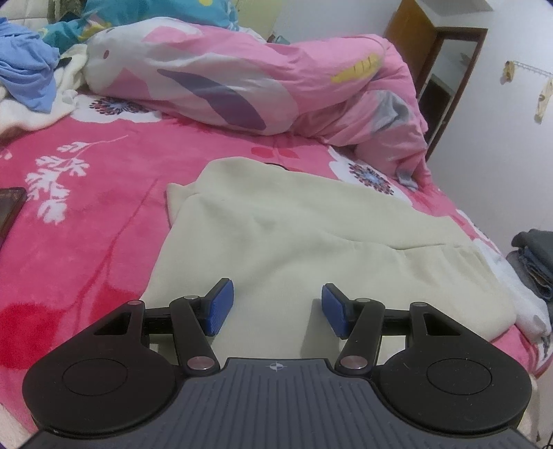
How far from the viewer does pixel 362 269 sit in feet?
0.692

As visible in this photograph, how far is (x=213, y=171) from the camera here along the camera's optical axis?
0.243 m

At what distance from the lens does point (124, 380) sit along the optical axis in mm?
48

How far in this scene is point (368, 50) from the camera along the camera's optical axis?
52.1 centimetres

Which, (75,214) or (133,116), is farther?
(133,116)

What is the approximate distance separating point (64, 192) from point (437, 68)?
10.754ft

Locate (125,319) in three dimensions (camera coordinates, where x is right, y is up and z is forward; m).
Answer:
(-0.056, -0.034, 0.079)

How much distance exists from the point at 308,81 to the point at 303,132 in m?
0.183

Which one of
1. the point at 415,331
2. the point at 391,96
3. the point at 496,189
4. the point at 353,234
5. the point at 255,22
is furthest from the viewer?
the point at 255,22

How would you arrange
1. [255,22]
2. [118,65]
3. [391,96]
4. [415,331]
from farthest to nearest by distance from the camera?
[255,22] > [391,96] > [118,65] > [415,331]

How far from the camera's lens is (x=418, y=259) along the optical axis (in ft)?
0.805

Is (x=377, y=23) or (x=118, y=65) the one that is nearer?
(x=118, y=65)

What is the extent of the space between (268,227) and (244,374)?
0.143 meters

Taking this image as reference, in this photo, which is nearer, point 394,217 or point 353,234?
point 353,234

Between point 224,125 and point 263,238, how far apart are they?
0.341 m

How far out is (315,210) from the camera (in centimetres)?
23.7

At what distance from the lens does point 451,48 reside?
182.5cm

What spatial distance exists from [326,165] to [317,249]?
1.192ft

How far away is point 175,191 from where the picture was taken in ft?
0.736

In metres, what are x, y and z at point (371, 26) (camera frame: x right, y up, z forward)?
(0.933, 1.983, 1.858)

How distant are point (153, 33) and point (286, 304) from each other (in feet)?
1.709

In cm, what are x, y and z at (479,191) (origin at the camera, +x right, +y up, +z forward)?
(144.6, 25.2, 142.0)

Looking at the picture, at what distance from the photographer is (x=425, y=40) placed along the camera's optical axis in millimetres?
1861
